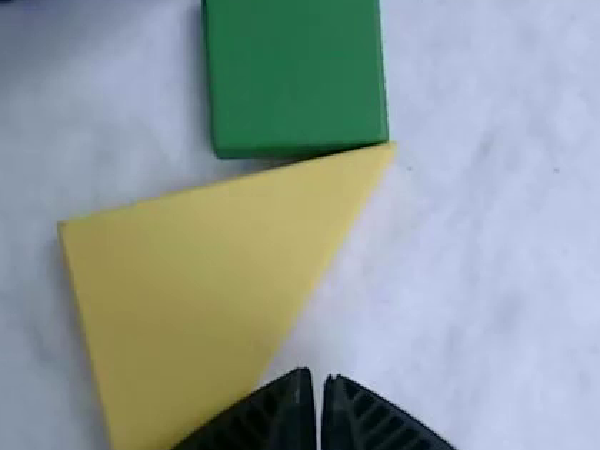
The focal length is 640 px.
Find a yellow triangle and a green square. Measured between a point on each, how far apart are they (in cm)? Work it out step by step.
Yellow triangle: pixel (202, 297), depth ≈ 13.2 cm
Green square: pixel (296, 62), depth ≈ 13.4 cm
Gap in the image plane ≈ 5.3 cm
Depth gap = 13.4 - 13.2 = 0.2 cm
Total distance = √(gap in the image plane² + depth gap²) = √(5.3² + 0.2²) = 5.3 cm
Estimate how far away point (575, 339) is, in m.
0.14
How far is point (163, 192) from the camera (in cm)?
13.9
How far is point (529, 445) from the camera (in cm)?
14.1
